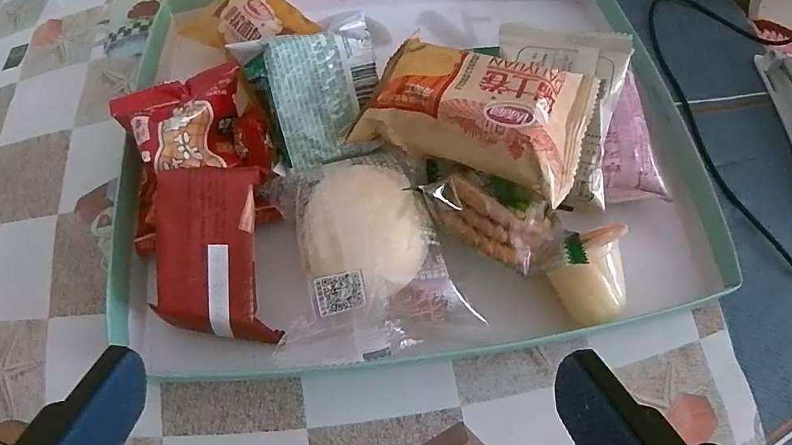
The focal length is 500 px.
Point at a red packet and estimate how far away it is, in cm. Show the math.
Location: (206, 210)
Opposite edges: (216, 335), (220, 168)
Apparent size = √((220 − 216)² + (335 − 168)²) = 167 px
Real size ≈ 6.9 cm
Depth = focal length × real size / apparent size = 500 × 6.9 / 167 = 20.7 cm
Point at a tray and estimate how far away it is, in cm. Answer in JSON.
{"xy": [679, 254], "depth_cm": 21.9}
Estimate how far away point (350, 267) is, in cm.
17.7
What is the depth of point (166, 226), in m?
0.195
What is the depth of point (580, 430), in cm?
8.9
